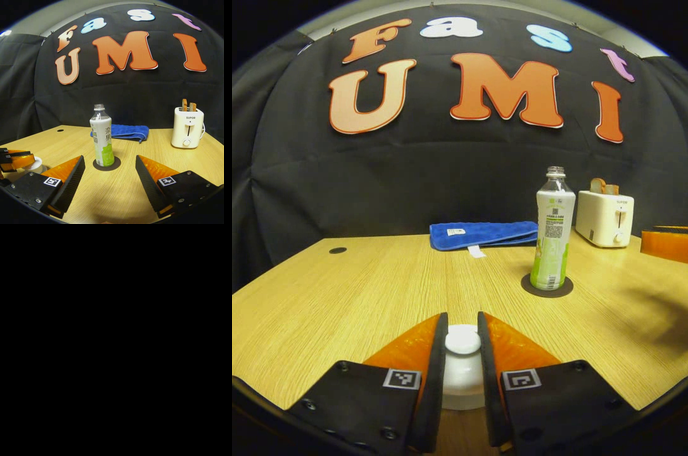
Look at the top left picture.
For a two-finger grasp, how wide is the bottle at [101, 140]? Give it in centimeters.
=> 4.7
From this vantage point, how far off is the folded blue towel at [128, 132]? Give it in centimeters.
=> 45.3
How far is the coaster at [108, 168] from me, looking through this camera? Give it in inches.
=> 9.9
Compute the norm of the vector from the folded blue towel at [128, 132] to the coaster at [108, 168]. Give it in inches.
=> 9.4
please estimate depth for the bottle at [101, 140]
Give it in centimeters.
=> 24.1
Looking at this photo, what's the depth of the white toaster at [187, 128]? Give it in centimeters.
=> 25.8
